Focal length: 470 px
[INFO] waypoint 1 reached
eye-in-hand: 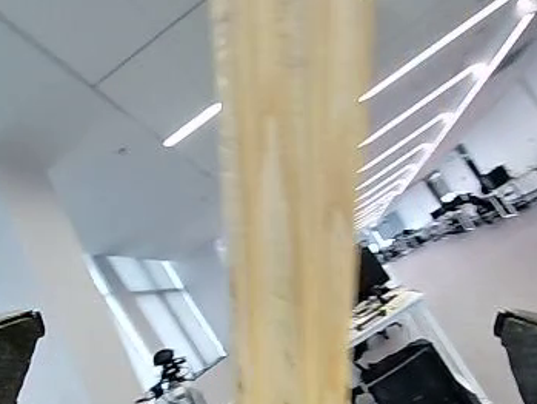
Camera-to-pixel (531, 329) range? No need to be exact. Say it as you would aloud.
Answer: Eight centimetres.
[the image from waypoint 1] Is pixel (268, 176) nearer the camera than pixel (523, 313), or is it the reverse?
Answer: Pixel (523, 313).
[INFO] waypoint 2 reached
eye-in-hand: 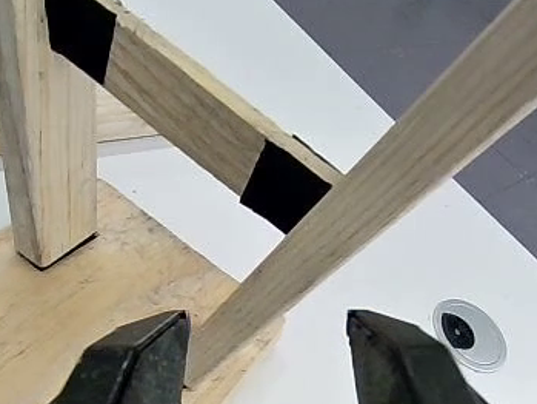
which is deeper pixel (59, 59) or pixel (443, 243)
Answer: Pixel (443, 243).
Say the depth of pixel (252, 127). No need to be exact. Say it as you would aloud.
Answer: Fourteen centimetres.
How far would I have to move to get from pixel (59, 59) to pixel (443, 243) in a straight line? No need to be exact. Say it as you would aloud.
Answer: Thirty centimetres.
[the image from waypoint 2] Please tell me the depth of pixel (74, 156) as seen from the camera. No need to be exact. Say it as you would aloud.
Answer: Twenty-one centimetres.
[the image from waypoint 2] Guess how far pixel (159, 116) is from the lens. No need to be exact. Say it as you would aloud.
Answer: Sixteen centimetres.
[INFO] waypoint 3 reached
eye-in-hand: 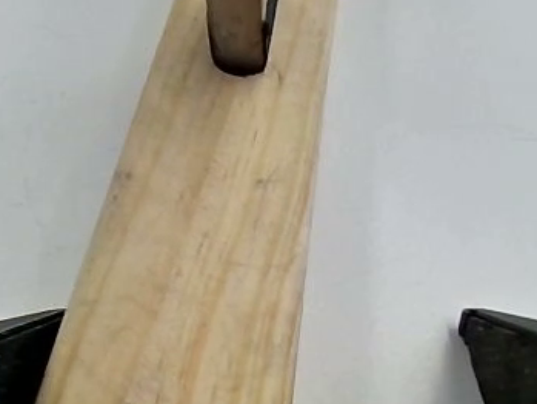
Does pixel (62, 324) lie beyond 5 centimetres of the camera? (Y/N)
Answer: Y.
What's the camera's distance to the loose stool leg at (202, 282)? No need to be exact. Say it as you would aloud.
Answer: Eight centimetres.
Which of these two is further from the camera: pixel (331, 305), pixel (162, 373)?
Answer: Pixel (331, 305).
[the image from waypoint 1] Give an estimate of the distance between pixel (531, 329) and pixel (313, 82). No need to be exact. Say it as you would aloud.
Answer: Nine centimetres.
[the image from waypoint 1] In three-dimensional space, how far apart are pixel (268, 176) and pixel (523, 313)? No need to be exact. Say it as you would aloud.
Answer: Eight centimetres.
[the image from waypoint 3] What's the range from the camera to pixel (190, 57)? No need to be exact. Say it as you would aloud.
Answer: Ten centimetres.
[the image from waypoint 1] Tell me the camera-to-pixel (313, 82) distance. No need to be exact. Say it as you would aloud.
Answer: Fourteen centimetres.
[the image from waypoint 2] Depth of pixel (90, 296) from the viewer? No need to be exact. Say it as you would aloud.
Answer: Twenty-three centimetres.
